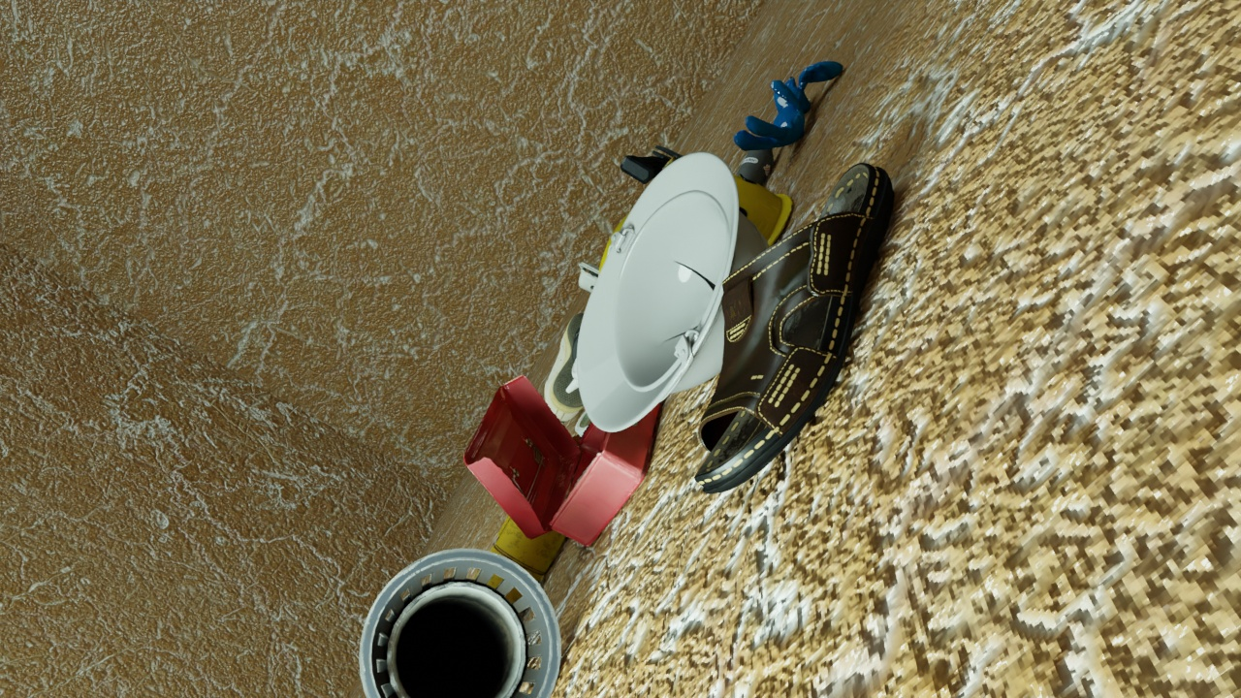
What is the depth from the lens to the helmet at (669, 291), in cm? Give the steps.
Edge pixels: (716, 156), (614, 432)
Real size parallel to the image plane: about 26.6 cm
Size in pixels = sqrt((716 - 614)^2 + (432 - 156)^2) = 294 px
Focal length: about 890 px
Depth = focal length * real size / size in pixels = 890 * 26.6 / 294 = 80.5 cm
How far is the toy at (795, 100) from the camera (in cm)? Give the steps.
Edge pixels: (820, 61), (756, 150)
Real size parallel to the image plane: about 13.2 cm
Size in pixels = sqrt((820 - 756)^2 + (150 - 61)^2) = 110 px
Depth = focal length * real size / size in pixels = 890 * 13.2 / 110 = 106.8 cm
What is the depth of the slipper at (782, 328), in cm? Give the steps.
Edge pixels: (853, 165), (751, 476)
Real size parallel to the image plane: about 22.1 cm
Size in pixels = sqrt((853 - 751)^2 + (476 - 165)^2) = 327 px
Depth = focal length * real size / size in pixels = 890 * 22.1 / 327 = 60.1 cm
